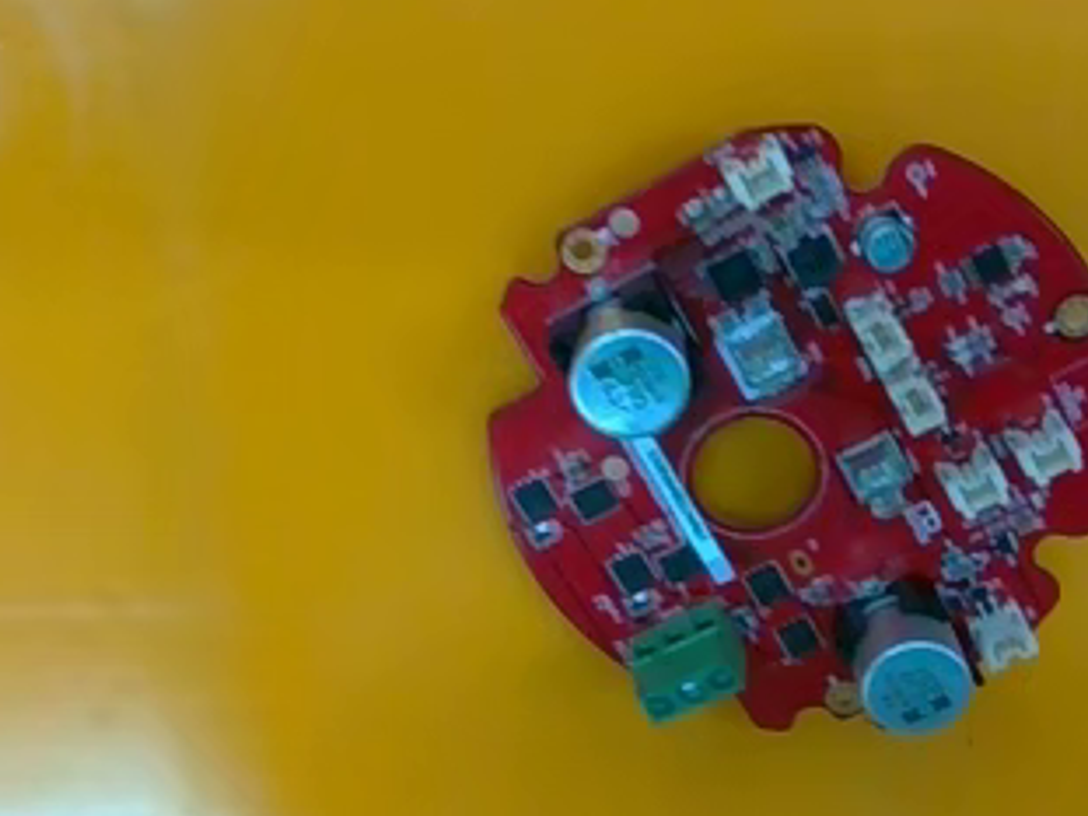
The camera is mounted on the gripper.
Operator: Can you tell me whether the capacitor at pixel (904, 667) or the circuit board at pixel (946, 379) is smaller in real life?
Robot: capacitor
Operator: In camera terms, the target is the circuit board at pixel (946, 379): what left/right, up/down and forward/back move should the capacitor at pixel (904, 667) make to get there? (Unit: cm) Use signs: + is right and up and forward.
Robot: 0.6, 4.1, -0.1
